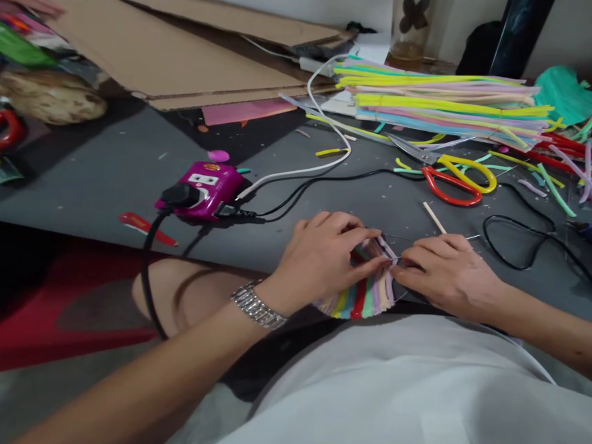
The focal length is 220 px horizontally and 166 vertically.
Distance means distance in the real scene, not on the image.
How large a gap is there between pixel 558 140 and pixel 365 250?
1.379ft

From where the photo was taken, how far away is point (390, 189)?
0.31 m

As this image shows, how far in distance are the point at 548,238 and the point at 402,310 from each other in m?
0.25

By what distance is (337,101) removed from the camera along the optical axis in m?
0.40

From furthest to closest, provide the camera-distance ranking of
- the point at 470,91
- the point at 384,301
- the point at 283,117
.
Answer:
1. the point at 283,117
2. the point at 470,91
3. the point at 384,301

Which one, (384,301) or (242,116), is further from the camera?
(242,116)

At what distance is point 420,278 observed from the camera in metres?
0.19

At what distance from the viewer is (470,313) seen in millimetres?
163

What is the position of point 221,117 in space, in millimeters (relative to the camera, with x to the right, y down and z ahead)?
(-110, -227, 449)

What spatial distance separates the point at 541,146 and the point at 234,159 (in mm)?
501

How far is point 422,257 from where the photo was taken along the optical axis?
7.88 inches

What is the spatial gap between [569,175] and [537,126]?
12.3 centimetres

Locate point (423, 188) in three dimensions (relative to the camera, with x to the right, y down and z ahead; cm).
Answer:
(18.1, -6.7, 29.2)

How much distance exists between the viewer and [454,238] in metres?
0.20

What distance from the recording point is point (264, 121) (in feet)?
1.41

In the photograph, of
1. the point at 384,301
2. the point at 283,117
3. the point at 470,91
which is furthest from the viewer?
the point at 283,117

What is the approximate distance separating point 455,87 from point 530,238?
1.108 ft

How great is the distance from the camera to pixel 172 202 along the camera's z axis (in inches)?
13.04

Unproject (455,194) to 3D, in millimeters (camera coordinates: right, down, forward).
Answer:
(224, -55, 272)

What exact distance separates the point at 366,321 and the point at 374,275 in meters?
0.09

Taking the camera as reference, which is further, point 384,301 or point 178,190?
point 178,190

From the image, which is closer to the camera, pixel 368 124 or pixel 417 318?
pixel 417 318

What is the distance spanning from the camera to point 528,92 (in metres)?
0.26
